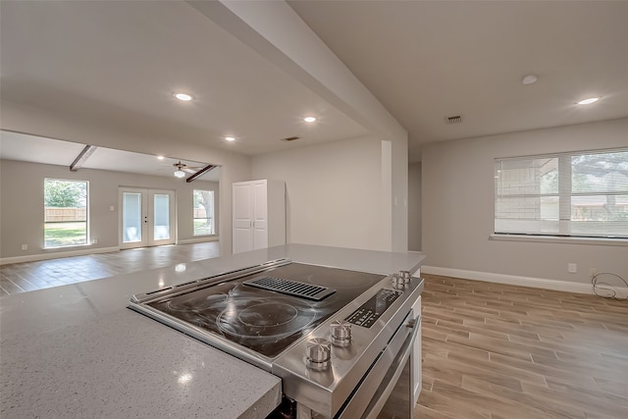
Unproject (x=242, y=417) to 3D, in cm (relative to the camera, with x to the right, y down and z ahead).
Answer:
(-12, 34, 43)

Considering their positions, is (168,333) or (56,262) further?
(56,262)

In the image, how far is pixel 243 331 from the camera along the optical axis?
2.29 feet

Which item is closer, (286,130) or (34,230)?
(286,130)

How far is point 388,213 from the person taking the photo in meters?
3.30

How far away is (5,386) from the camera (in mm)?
473

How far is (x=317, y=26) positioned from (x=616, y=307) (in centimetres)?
458

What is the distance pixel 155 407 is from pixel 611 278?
17.4 ft

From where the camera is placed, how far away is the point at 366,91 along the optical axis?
2578mm

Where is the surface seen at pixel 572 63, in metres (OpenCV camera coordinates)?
(2.13, -1.20, 2.13)

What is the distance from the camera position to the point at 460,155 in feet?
14.7

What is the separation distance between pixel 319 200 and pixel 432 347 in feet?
9.49

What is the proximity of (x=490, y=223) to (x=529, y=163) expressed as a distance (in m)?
1.08

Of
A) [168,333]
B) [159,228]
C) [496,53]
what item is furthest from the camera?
[159,228]

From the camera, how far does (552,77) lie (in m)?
2.35

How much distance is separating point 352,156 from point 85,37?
3.34m

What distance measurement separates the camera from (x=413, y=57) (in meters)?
2.05

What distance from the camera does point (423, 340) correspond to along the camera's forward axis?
2.40 m

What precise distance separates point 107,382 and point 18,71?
3.05 m

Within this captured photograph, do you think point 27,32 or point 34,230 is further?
point 34,230

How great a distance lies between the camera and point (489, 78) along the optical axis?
239 cm

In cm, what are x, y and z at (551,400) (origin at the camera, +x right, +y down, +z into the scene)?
(154, 124, 168)

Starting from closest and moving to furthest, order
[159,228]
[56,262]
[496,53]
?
[496,53] < [56,262] < [159,228]
